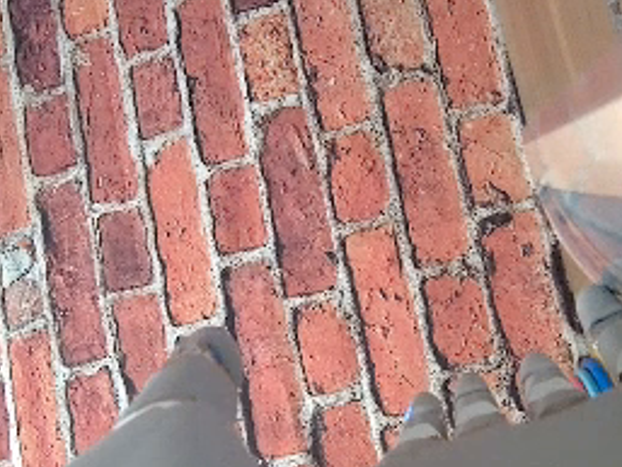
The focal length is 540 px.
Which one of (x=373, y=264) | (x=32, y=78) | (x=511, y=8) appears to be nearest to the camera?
(x=511, y=8)

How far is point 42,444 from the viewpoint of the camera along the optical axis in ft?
2.07

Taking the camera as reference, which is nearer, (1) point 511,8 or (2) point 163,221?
(1) point 511,8

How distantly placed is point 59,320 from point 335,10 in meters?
0.44

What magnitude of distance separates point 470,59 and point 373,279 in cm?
23.2

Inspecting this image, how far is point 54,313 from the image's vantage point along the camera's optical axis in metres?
0.65

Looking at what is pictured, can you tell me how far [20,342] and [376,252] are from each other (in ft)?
1.38

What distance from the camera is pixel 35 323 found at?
0.66 metres

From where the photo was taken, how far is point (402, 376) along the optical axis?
52.2cm

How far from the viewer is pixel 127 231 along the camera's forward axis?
638 millimetres

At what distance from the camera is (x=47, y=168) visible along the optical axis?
683mm

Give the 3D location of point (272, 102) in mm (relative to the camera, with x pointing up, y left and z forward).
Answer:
(127, 36, 611)

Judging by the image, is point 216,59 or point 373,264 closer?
point 373,264

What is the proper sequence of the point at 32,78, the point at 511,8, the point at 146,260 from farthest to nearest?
the point at 32,78 → the point at 146,260 → the point at 511,8

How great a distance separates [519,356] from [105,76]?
0.54m

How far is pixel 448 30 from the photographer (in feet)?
1.86

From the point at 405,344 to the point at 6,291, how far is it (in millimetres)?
465

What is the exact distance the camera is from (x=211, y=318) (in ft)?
1.94

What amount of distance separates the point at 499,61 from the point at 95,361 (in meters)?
0.53

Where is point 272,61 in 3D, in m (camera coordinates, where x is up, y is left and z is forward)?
(0.169, 0.036, 0.619)

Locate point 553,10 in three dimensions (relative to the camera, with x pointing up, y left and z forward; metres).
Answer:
(0.141, -0.169, 0.366)

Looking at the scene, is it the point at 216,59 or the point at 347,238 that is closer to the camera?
the point at 347,238

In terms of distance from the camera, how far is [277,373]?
0.56 m
